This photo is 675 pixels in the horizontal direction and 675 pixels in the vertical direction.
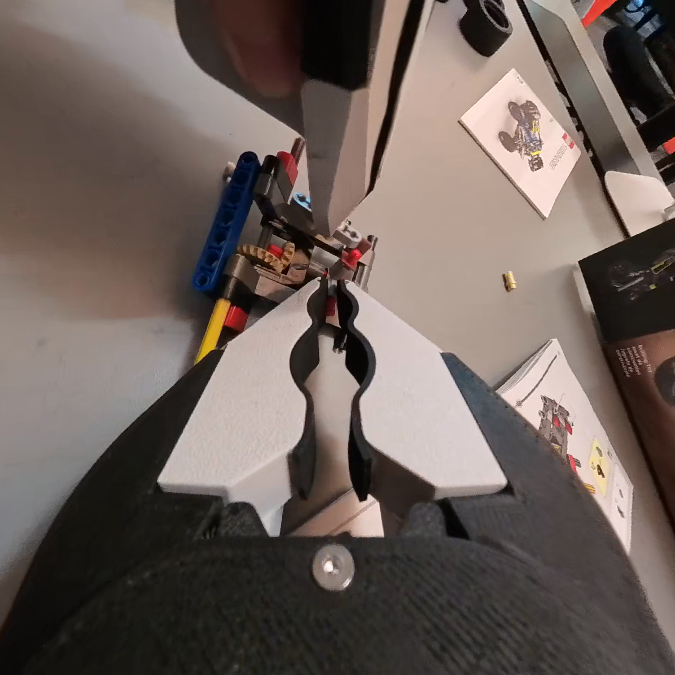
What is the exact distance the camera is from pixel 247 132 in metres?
0.172

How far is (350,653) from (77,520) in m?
0.047

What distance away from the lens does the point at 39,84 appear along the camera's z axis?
132mm

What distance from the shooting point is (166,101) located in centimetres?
15.6

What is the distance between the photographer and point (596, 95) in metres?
0.431

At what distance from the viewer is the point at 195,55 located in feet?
0.308

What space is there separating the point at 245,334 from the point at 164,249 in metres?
0.066

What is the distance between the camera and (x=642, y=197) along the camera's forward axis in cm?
39.1

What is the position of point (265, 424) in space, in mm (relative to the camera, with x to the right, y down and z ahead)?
(-15, 18, 76)

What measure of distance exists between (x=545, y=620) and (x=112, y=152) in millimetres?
183

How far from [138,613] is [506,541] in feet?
0.172

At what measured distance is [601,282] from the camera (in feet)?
0.883

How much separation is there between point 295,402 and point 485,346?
6.38 inches

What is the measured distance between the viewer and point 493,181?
26.5 cm

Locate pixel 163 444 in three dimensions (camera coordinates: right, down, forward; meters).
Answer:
(-0.034, 0.020, 0.071)

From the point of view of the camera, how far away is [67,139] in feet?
0.433

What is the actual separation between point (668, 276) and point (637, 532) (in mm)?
160

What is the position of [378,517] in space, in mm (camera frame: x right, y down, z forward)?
(16, 71, 150)
